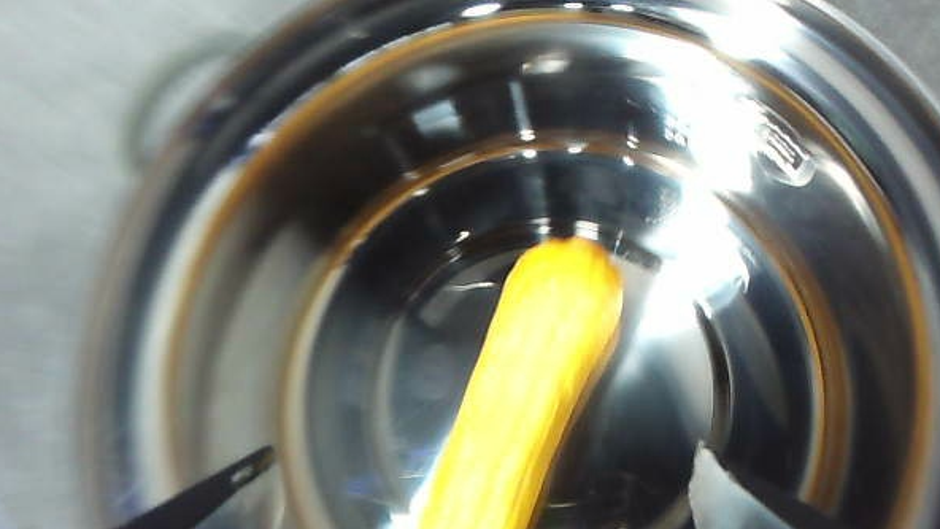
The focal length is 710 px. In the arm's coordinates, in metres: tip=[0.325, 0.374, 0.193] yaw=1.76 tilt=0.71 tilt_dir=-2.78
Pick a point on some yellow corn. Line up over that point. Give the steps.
Yellow corn: at (515, 424)
Where the gripper would land: (526, 503)
Offset right in the picture ≈ -0.003 m
Offset up in the picture ≈ 0.023 m
Picture right, in the arm's axes = (cos(yaw), sin(yaw)) = (cos(1.76), sin(1.76)) = (-0.188, 0.982)
Picture up, in the arm's axes = (-sin(yaw), cos(yaw)) = (-0.982, -0.188)
Move = offset right × picture right + offset up × picture up = -0.003 × (-0.188, 0.982) + 0.023 × (-0.982, -0.188) = (-0.022, -0.007) m
New position = tip + move = (0.325, 0.374) + (-0.022, -0.007) = (0.303, 0.367) m
Distance to move = √((-0.022)² + (-0.007)²) = 0.023 m
Lined up already (within 0.02 m)? 0.023 ≥ 0.02, so no
